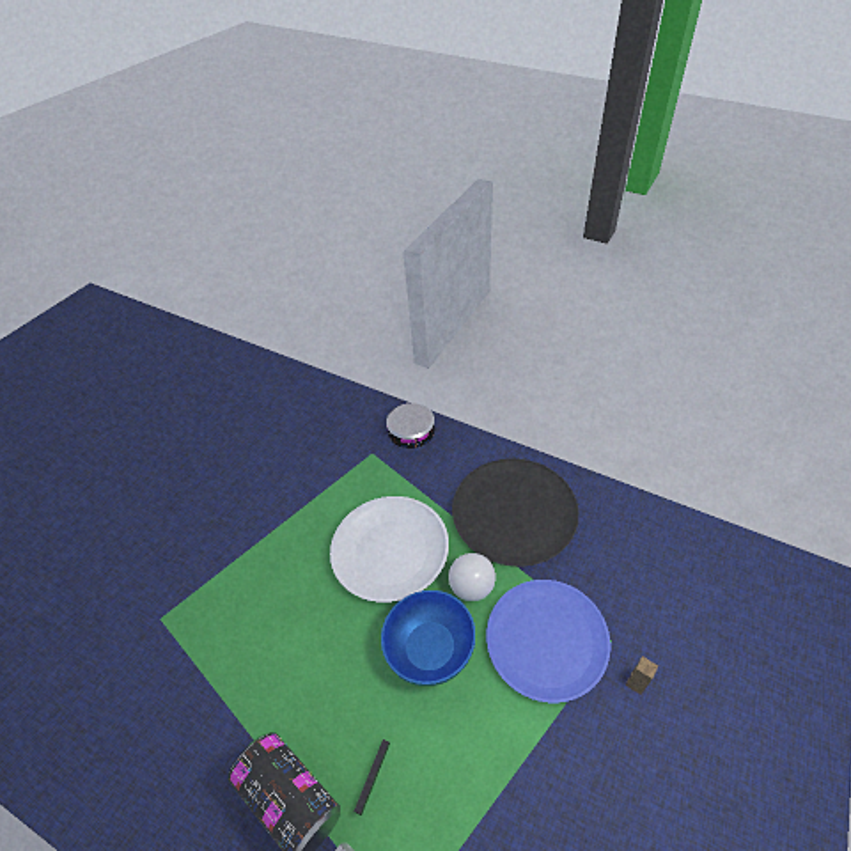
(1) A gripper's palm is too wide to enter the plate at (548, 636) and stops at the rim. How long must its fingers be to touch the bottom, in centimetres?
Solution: 1.1
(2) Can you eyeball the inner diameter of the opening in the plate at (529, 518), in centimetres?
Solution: 19.7
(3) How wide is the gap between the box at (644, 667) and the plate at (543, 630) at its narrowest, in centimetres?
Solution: 3.0
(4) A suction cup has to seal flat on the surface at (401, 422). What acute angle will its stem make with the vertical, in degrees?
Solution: 1
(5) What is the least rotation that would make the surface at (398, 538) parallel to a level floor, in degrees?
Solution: 0
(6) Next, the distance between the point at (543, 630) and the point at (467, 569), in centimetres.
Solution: 13.6
